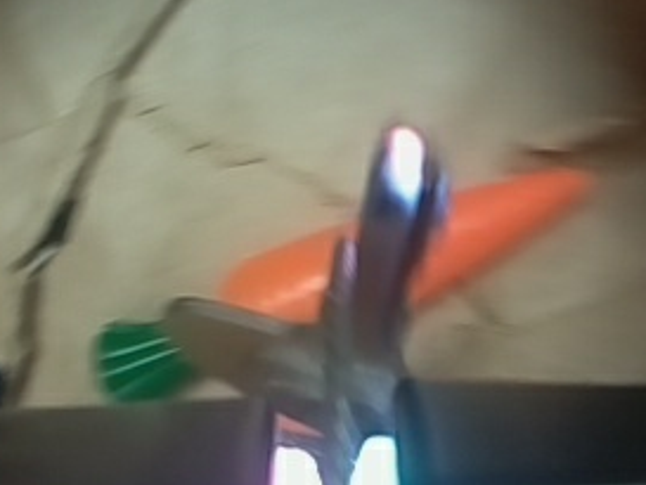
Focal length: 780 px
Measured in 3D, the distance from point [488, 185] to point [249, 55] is seven centimetres.
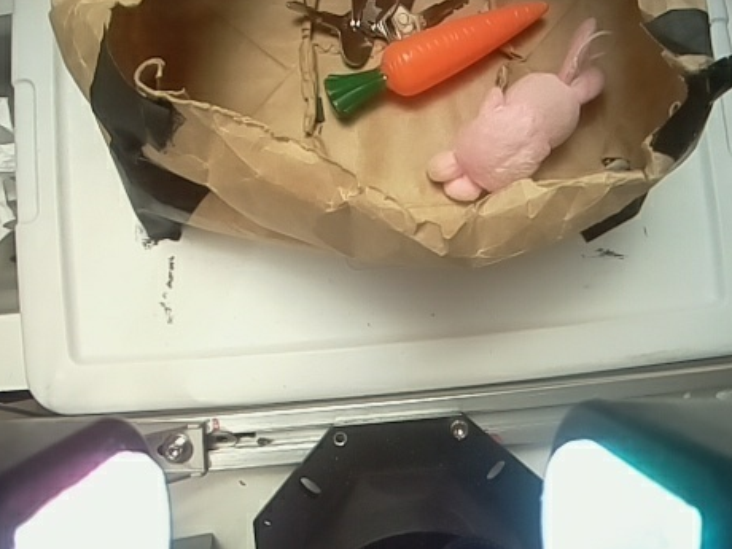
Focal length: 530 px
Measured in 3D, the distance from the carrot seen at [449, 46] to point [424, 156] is six centimetres.
